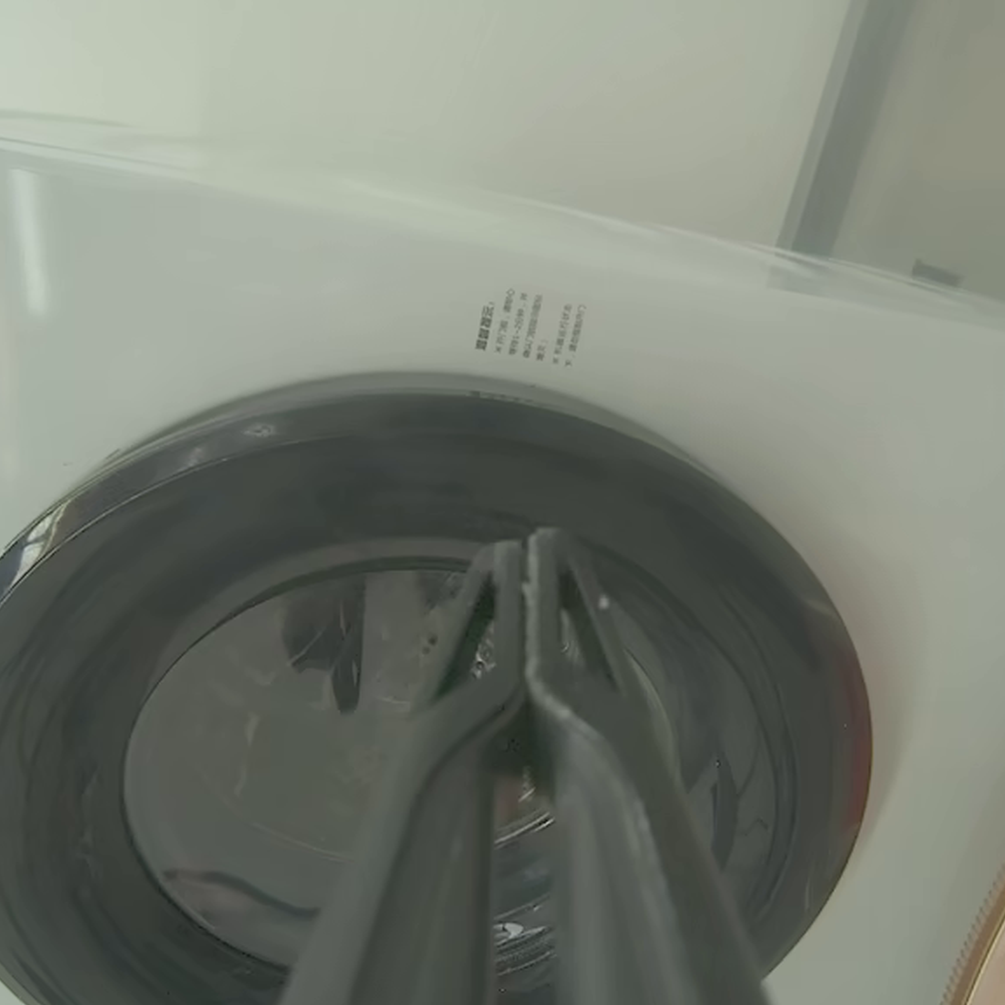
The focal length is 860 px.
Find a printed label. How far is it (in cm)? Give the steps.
Pixel: (526, 323)
Endpoints: (479, 315), (582, 334)
Apparent size = sqrt((582 - 479)**2 + (334 - 315)**2) = 105 px
Physical size ~ 4.6 cm
Distance from the camera = focal length * physical size / apparent size = 860 * 4.6 / 105 = 37.7 cm
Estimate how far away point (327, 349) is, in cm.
37.1
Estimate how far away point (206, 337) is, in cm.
36.3
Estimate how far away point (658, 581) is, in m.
0.393
